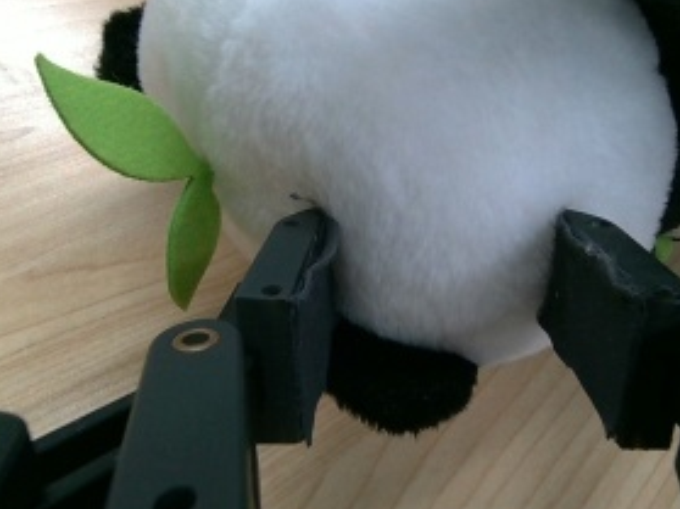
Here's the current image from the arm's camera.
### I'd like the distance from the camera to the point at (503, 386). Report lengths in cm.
16.7 cm.

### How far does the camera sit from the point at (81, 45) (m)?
0.222 m.

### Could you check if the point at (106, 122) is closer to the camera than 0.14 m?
Yes.

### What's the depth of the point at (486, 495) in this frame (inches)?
5.7 in.

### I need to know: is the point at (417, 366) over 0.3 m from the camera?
No.

